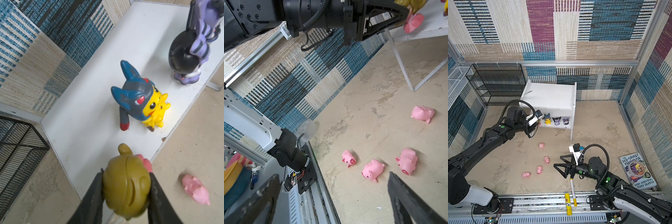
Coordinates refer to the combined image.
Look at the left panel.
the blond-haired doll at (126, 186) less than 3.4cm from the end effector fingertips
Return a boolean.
True
